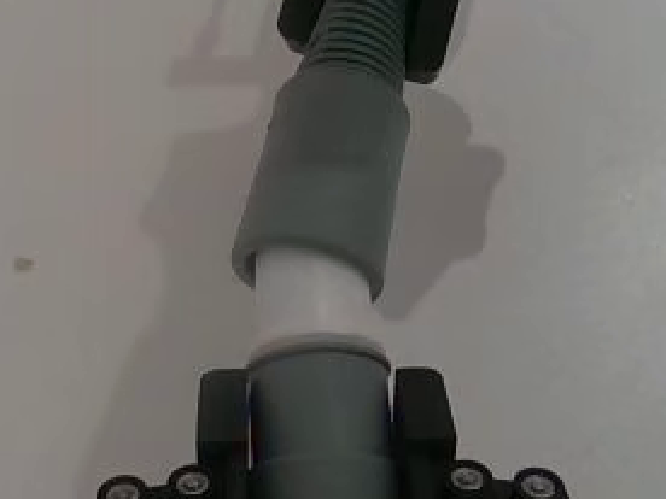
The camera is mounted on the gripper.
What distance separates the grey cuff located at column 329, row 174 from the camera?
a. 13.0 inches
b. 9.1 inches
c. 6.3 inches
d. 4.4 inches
c
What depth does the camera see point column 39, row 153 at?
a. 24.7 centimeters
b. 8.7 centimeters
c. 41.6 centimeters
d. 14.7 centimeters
a
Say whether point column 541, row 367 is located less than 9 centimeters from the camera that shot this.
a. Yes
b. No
b
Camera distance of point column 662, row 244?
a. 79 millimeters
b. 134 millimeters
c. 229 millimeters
c
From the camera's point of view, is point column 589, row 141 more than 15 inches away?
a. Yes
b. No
b
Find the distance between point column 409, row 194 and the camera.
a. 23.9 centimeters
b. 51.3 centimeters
a
